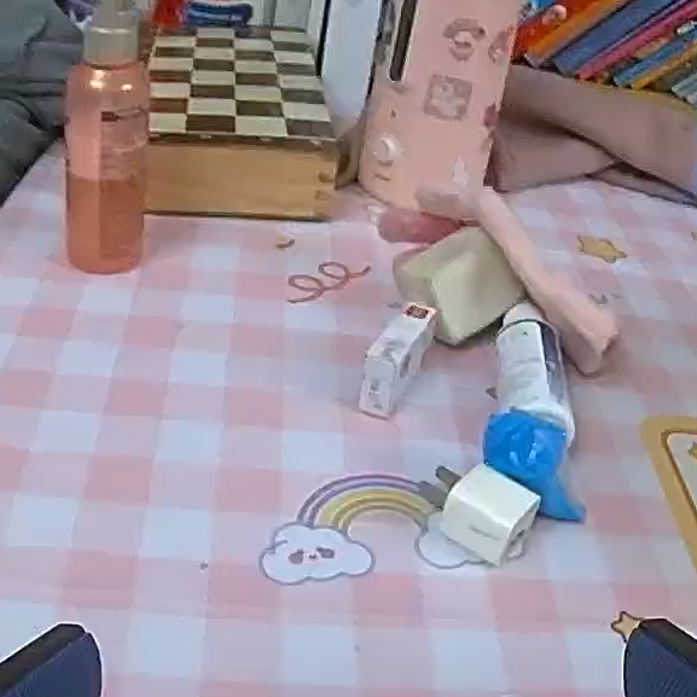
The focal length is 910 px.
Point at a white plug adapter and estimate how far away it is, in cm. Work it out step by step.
Pixel: (491, 513)
Edge pixels: (451, 489), (521, 539)
Size in pixels = √((521 - 451)² + (539 - 489)²) = 86 px
Actual size ≈ 3.3 cm
Depth = focal length × actual size / size in pixels = 910 × 3.3 / 86 = 34.9 cm
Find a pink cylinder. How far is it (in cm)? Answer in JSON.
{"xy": [442, 79], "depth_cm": 53.2}
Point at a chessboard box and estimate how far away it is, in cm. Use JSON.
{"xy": [237, 121], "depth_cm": 54.5}
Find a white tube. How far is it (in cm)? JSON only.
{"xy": [533, 362], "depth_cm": 41.3}
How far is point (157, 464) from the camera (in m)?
0.368
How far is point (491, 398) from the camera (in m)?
0.441
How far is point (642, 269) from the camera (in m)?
0.584
